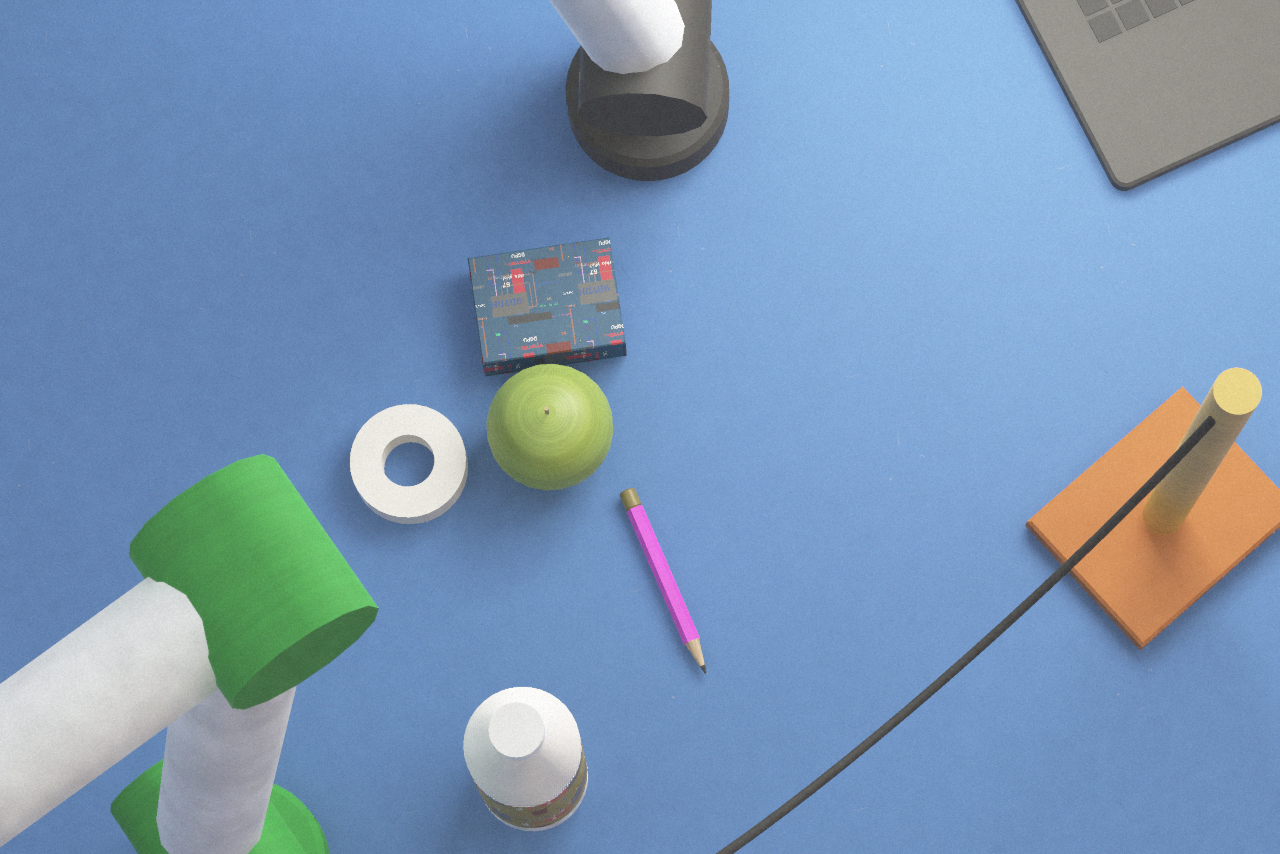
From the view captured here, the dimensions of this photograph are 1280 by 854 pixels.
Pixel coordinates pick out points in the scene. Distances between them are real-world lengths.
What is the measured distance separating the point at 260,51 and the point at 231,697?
780mm

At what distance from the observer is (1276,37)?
6.820ft

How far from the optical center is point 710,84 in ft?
6.741

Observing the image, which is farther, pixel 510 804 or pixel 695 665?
pixel 695 665

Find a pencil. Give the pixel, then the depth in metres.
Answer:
[662, 574], 2.007 metres

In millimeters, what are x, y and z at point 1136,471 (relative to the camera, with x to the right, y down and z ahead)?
(296, 27, 2011)

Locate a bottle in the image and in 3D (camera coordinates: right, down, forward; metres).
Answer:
[526,758], at (-0.061, 0.179, 1.823)

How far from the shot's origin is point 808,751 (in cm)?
198.9

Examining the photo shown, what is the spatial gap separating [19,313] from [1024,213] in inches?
24.38

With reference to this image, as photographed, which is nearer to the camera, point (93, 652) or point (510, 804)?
point (93, 652)

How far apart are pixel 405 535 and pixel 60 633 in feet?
0.702

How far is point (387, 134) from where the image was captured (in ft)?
6.850

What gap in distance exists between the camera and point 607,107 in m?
1.970

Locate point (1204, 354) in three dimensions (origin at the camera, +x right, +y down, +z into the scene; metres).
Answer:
(0.342, -0.044, 2.043)

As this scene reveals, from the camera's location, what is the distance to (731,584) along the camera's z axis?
201.5 cm

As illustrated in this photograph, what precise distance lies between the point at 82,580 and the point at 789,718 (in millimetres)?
432

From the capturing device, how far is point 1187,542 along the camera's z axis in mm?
2000

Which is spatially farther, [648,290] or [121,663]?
[648,290]

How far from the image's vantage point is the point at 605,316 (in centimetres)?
202.5
